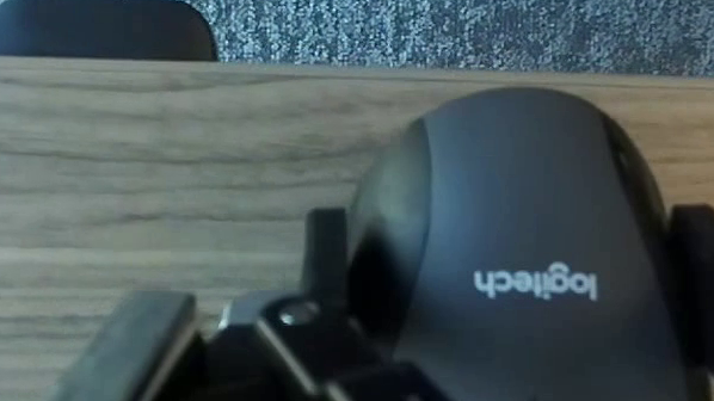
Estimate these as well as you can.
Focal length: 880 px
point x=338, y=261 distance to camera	140 mm
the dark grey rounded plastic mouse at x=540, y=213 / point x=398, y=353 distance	36 mm
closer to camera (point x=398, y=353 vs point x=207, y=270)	point x=398, y=353
